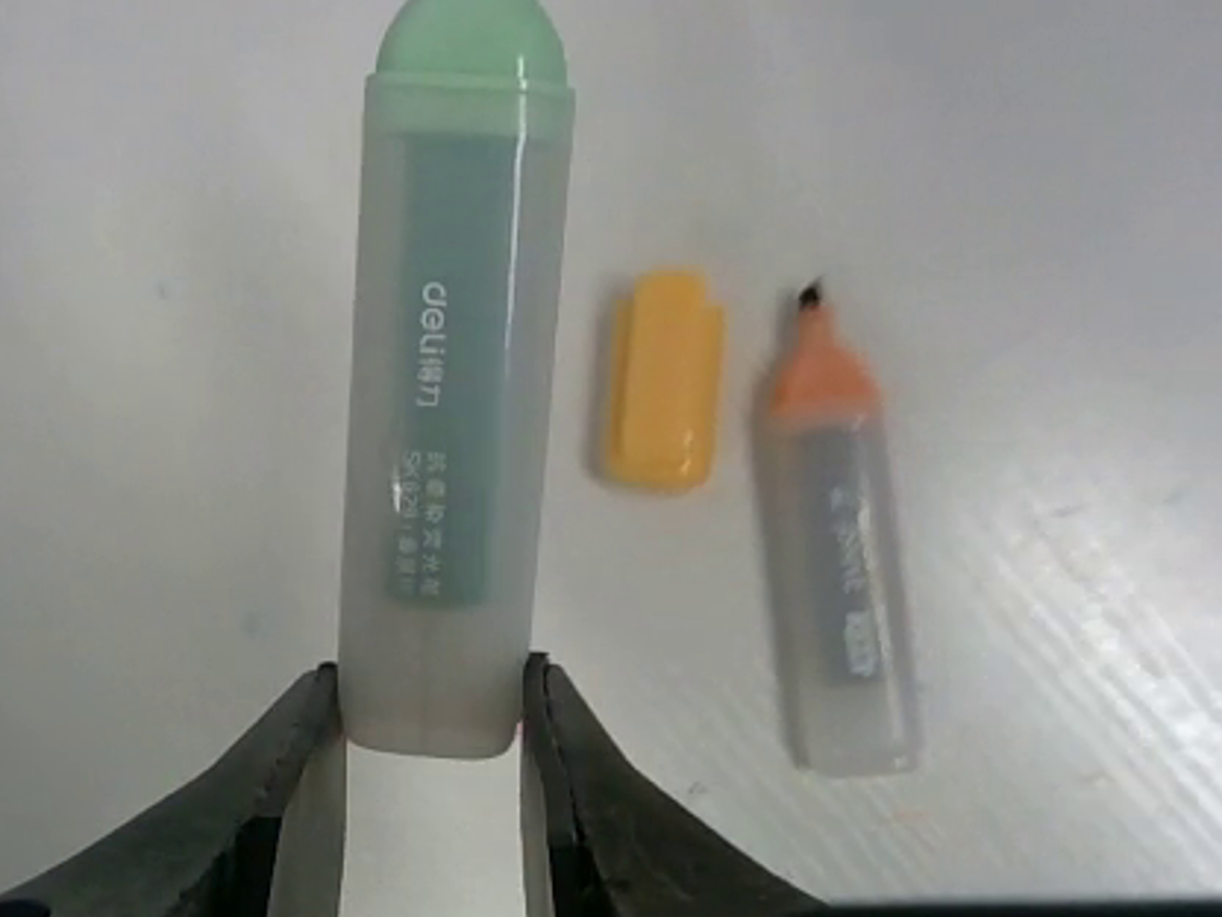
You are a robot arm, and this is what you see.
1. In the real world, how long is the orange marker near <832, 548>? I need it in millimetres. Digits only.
102
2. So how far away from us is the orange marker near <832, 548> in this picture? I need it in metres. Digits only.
0.238
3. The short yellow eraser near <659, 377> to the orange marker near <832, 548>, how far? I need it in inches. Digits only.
2.0
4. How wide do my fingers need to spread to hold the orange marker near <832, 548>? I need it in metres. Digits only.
0.027
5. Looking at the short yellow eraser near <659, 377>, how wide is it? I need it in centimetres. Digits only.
2.5
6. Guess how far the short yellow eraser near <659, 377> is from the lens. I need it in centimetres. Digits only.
23.9
